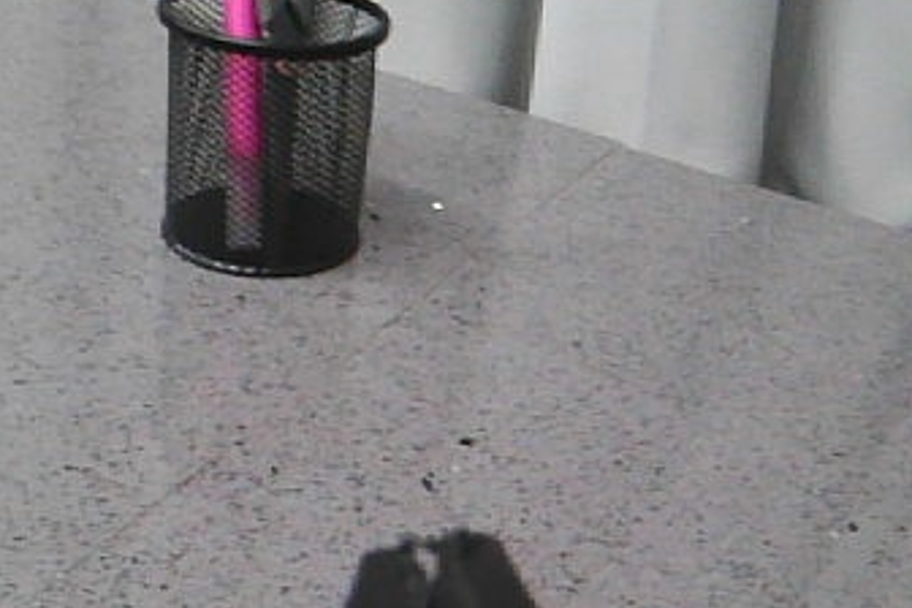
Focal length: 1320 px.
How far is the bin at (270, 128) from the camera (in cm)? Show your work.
Real size ≈ 7.7 cm
Edges: (168, 124), (366, 134)
Size in pixels = √((366 - 168)² + (134 - 124)²) = 198 px
Depth = focal length · real size / size in pixels = 1320 · 7.7 / 198 = 51.3 cm
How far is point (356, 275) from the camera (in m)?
0.531
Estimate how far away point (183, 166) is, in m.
0.520
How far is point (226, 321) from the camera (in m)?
0.489
